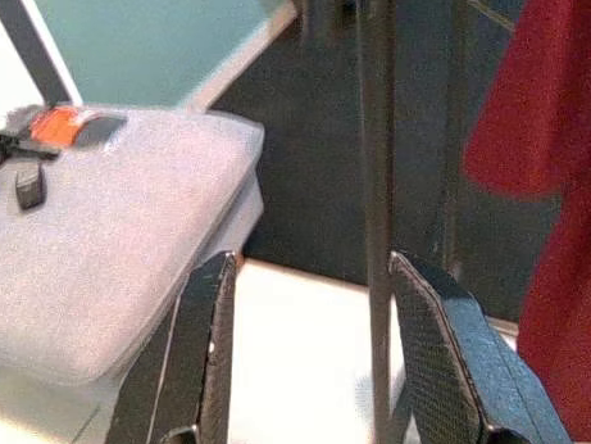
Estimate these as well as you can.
Measured point to point, the surface at (x=549, y=422) and the surface at (x=283, y=308) are 99 cm apart.
When the surface at (x=382, y=171) and the surface at (x=549, y=422) are compared by distance to the camera, the closer is the surface at (x=549, y=422).
The camera's distance to the surface at (x=283, y=308) comes out to 105 cm.
Relative to the camera, the surface at (x=232, y=281) sits at a depth of 10 cm.
Straight-line distance, the surface at (x=178, y=335) to the surface at (x=382, y=171): 25 cm.
The z-distance from the camera to the surface at (x=178, y=335) is 8 cm.
Taking depth into account, the surface at (x=309, y=395) and the surface at (x=232, y=281) are 85 cm apart.
